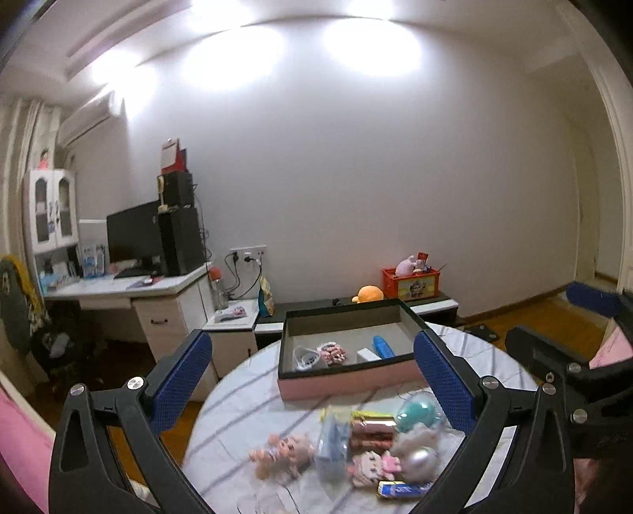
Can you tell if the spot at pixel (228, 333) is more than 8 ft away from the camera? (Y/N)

N

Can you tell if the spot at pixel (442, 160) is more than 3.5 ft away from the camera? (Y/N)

Y

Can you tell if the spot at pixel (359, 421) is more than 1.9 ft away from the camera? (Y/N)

N

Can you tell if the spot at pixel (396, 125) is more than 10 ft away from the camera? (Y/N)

N

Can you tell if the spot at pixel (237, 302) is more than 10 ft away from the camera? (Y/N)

N

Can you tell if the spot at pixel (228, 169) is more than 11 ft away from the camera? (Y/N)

N

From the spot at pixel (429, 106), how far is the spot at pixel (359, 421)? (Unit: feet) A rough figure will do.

Looks like 6 ft.

